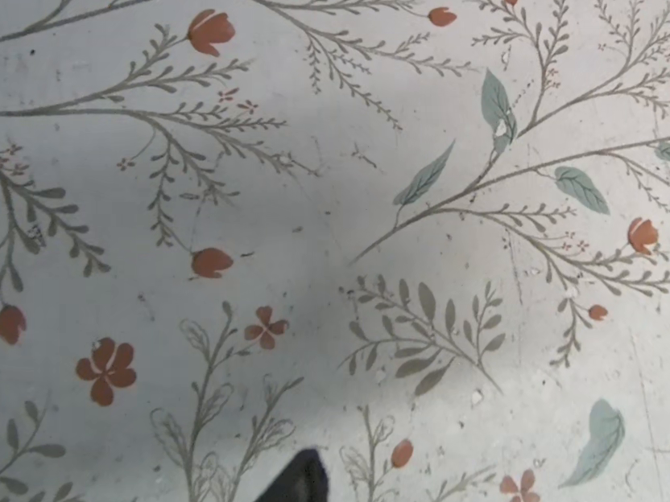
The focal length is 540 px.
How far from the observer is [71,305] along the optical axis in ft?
0.652

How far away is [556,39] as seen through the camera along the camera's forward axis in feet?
0.599

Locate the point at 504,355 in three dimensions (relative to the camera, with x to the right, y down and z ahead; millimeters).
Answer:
(56, 32, 176)

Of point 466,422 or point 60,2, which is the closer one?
point 466,422

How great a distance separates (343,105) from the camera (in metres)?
0.192

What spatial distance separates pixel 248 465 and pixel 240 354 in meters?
0.030

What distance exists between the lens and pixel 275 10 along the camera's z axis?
0.199 meters

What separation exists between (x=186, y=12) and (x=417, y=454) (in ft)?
0.523

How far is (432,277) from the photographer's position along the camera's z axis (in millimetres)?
182

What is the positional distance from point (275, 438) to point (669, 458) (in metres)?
0.125

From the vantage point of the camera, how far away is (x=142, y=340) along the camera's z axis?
194 mm

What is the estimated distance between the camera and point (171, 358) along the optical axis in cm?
19.3

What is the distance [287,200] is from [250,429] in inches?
2.60

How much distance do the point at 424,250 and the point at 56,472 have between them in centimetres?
11.9

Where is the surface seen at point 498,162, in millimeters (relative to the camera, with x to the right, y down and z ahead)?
(57, -28, 182)

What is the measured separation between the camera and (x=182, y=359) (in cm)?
19.2

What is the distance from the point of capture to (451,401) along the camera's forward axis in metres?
0.177

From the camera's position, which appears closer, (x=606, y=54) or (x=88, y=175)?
(x=606, y=54)

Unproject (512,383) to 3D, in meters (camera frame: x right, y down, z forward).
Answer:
(0.058, 0.040, 0.175)

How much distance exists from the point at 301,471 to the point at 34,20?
0.182 meters

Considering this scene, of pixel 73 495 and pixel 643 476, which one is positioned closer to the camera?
pixel 643 476
